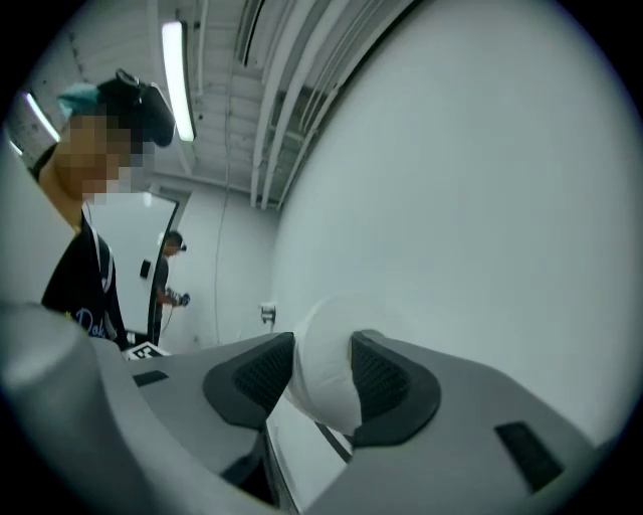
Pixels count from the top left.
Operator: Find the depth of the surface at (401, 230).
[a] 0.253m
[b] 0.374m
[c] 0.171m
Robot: [a] 0.253m
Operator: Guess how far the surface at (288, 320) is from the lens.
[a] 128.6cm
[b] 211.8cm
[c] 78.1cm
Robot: [c] 78.1cm
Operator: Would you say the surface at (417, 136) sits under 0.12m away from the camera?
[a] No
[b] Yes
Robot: [a] No
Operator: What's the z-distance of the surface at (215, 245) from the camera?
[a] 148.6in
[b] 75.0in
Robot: [b] 75.0in
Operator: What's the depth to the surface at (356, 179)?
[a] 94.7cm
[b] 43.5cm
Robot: [b] 43.5cm
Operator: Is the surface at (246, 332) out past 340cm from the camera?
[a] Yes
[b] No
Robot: [b] No
